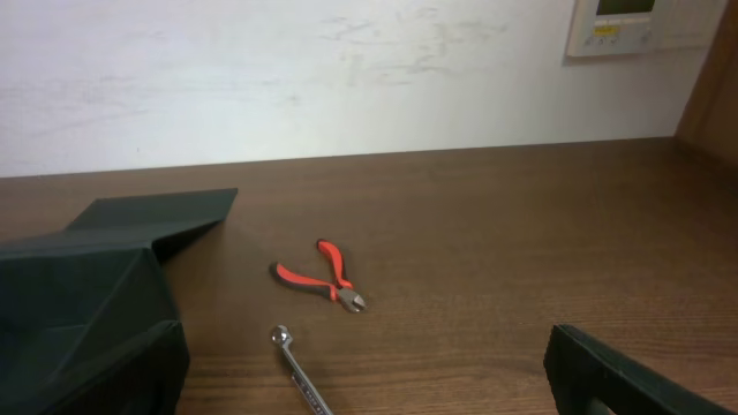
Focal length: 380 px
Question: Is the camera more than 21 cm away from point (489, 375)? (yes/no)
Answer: Yes

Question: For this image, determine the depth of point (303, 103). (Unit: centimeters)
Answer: About 58.0 cm

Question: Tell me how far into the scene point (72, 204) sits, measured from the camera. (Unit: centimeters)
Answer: About 52.7 cm

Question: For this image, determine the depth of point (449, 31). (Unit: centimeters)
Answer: About 53.8 cm

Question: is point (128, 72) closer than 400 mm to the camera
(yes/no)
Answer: No

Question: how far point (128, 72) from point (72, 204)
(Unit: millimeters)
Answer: About 207 mm

